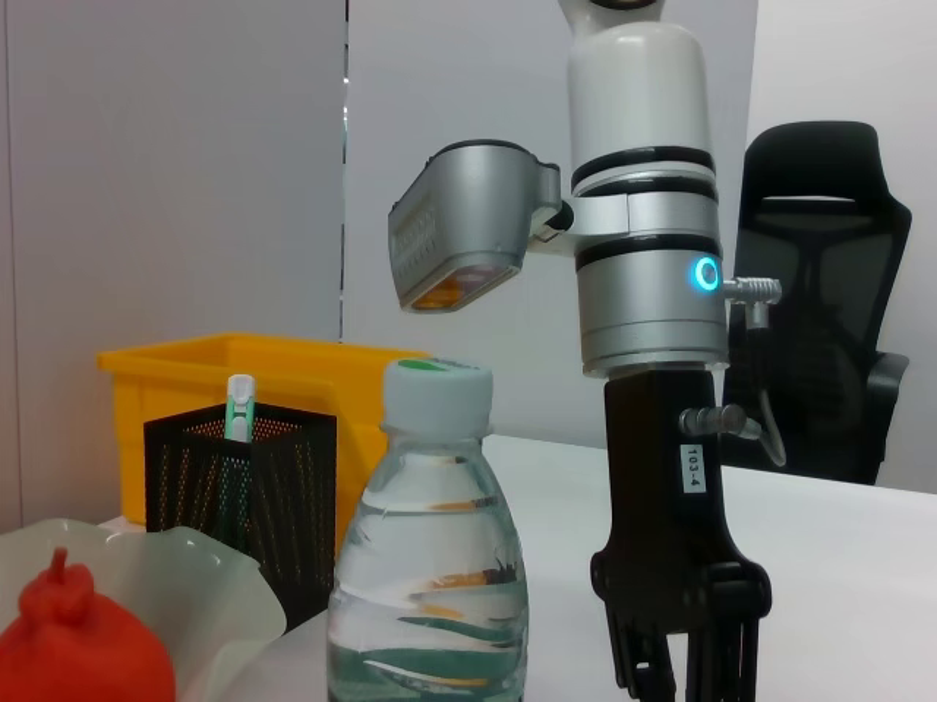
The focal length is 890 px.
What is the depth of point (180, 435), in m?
0.447
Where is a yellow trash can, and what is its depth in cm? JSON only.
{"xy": [191, 380], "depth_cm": 56.8}
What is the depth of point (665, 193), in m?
0.350
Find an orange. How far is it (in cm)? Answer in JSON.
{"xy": [73, 651], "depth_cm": 33.4}
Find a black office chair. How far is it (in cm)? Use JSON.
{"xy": [820, 293], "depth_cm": 217.7}
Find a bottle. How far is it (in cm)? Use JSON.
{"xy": [432, 585], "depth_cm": 24.1}
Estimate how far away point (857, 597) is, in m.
0.545
